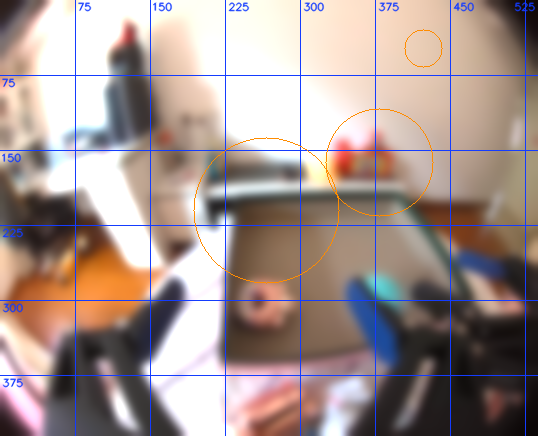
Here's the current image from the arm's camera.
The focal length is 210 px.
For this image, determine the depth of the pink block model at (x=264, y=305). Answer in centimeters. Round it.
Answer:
It's roughly 19 cm from the lens.
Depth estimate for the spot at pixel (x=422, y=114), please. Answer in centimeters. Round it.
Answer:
Roughly 105 cm.
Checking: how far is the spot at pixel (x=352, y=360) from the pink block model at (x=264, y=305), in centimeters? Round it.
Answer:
Close to 10 cm.
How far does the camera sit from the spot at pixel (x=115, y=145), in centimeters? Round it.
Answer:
I'd say 83 cm.
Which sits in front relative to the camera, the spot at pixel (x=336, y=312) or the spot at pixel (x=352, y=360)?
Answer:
the spot at pixel (x=352, y=360)
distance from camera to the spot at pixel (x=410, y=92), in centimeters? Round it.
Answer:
Its depth is about 96 cm.
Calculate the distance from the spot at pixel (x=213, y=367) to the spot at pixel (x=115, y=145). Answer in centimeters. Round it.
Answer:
Approximately 114 cm.
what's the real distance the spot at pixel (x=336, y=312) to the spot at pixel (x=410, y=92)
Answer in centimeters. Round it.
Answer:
They're about 157 cm apart.
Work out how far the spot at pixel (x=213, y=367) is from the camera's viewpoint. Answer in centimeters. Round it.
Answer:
Roughly 16 cm from the viewpoint.
